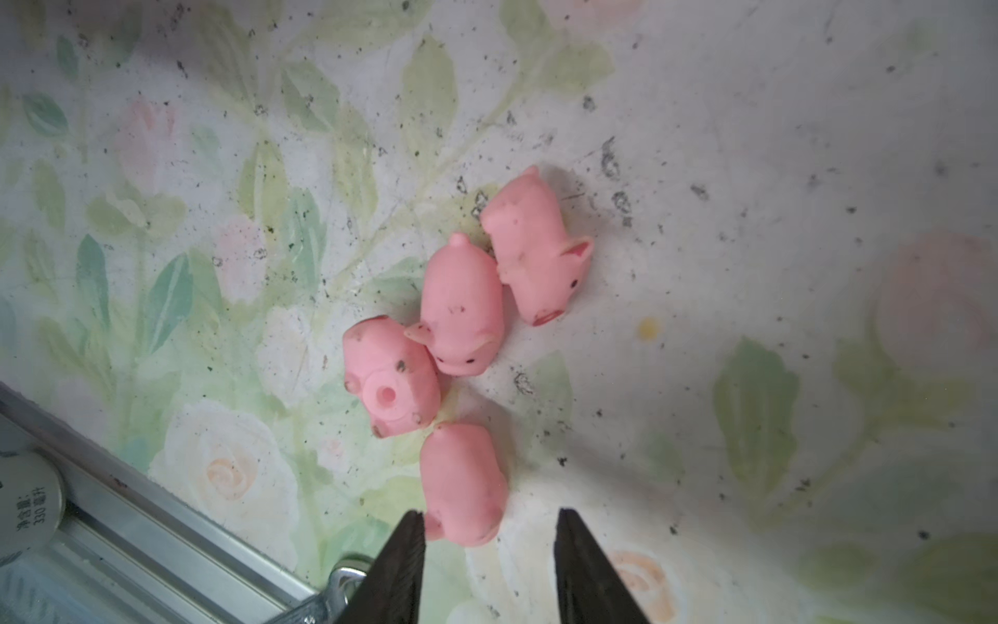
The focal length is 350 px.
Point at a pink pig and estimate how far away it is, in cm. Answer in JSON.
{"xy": [542, 258], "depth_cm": 11.0}
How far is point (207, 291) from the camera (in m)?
0.175
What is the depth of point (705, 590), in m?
0.134
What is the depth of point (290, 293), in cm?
16.5
